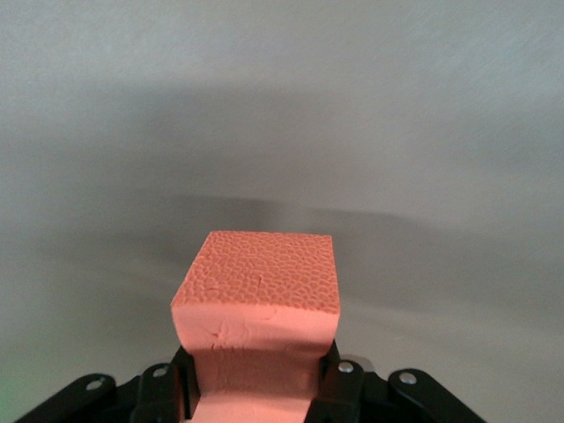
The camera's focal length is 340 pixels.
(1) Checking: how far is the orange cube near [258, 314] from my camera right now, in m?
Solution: 0.120 meters
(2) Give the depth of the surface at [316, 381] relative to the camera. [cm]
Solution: 12.9 centimeters
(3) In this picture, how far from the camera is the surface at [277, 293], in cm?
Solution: 12.5 centimeters
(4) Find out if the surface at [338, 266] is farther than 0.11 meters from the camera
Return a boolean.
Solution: True
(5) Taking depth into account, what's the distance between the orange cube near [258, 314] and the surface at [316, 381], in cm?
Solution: 3.7 centimeters
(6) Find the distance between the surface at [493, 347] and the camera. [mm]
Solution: 248 millimeters
